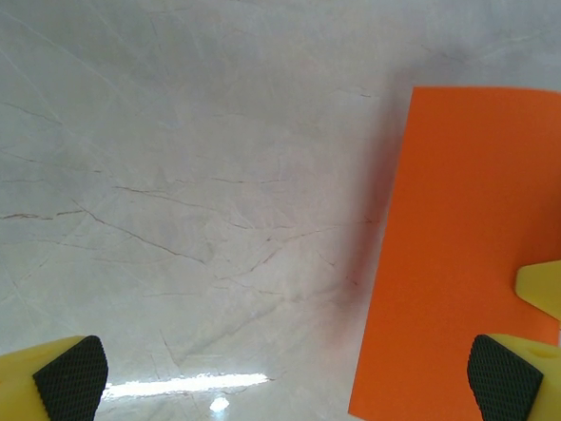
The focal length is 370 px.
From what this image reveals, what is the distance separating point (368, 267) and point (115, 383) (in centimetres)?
16.0

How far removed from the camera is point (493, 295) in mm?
185

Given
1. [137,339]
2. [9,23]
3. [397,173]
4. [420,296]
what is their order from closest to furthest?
[9,23]
[137,339]
[420,296]
[397,173]

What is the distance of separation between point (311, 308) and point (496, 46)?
266 millimetres

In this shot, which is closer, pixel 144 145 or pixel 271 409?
pixel 144 145

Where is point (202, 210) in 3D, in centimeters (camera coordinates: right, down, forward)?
(-3.9, 0.0, 18.5)

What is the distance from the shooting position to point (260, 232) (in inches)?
7.99

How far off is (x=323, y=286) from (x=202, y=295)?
78 mm

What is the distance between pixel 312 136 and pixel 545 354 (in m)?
0.163

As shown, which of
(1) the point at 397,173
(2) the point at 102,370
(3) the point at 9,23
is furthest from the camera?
(1) the point at 397,173

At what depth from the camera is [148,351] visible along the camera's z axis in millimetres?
176

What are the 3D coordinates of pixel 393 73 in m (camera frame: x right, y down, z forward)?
(0.075, -0.091, 0.247)

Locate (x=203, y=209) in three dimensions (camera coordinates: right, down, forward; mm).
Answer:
(-38, 0, 186)

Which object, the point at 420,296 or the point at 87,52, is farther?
the point at 420,296

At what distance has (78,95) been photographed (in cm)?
15.4

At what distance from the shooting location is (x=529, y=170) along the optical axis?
194 millimetres

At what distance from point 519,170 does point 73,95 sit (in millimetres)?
217

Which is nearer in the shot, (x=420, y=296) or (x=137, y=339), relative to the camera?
(x=137, y=339)

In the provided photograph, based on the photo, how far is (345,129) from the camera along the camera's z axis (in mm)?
229

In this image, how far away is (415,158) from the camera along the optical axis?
218 mm

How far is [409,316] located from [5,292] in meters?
0.186

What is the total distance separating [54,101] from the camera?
150mm

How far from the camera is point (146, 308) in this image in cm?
17.4
